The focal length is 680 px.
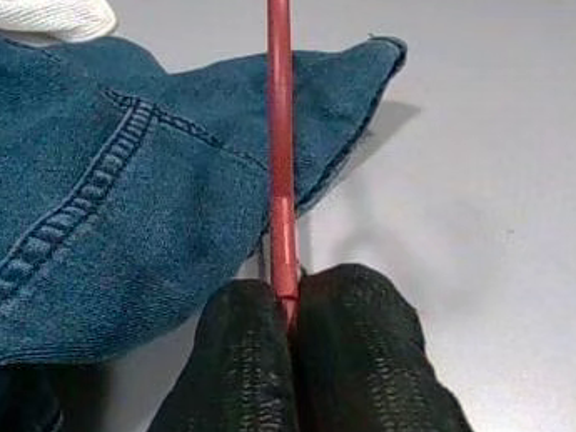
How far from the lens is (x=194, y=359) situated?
0.076m

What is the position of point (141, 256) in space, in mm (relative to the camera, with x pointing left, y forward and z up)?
(41, 186, -11)

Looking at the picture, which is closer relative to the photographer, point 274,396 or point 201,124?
point 274,396

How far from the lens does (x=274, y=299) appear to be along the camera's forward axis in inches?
3.63

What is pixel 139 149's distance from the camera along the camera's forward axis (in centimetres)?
22.2

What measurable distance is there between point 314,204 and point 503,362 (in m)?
0.102

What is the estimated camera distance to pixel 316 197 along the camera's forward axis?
0.936 feet

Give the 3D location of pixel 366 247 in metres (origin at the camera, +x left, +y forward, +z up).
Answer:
(-0.030, 0.262, -0.013)

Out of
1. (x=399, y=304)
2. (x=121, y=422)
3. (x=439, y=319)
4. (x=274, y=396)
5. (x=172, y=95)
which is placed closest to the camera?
(x=274, y=396)

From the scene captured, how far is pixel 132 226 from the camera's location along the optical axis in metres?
0.192

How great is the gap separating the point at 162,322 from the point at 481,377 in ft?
0.329

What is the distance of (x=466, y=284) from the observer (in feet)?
0.817

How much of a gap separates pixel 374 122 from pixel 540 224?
0.101m

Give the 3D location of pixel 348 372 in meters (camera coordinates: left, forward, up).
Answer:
(-0.006, 0.070, -0.016)

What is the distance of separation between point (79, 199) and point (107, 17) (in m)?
0.286

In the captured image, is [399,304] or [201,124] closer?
[399,304]

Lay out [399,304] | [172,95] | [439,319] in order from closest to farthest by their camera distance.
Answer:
[399,304]
[439,319]
[172,95]

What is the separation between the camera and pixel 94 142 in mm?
216

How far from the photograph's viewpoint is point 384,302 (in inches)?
3.38

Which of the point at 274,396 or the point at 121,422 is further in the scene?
the point at 121,422

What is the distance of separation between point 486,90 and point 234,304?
342 mm

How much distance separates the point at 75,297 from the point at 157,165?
70 mm

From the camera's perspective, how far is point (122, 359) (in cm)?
20.6
